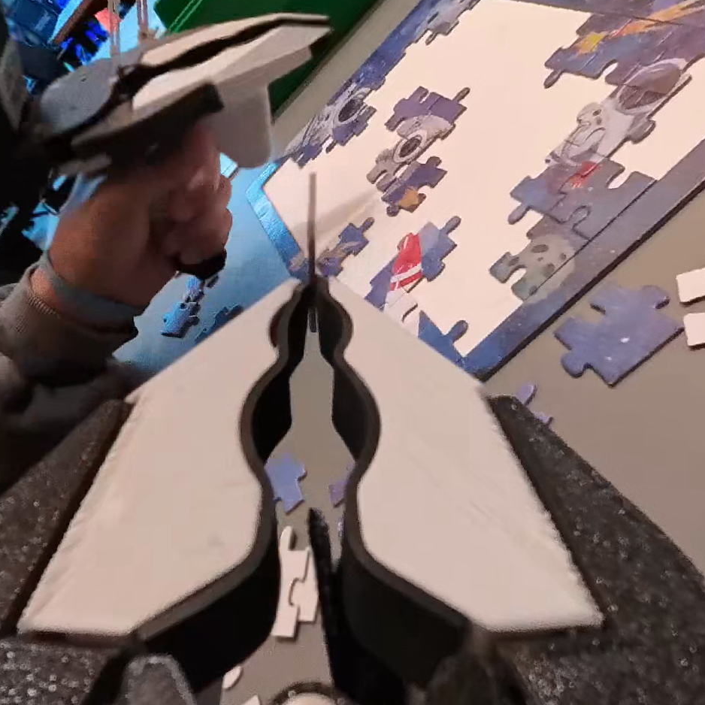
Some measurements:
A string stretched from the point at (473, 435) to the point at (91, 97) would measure 284 millimetres.
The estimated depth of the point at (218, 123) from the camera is 299 millimetres.
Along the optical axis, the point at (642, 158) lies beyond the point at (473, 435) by 146 millimetres.
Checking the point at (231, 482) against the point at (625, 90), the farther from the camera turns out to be the point at (625, 90).
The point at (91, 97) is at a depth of 289 millimetres.
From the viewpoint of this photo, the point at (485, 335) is 241 millimetres away.
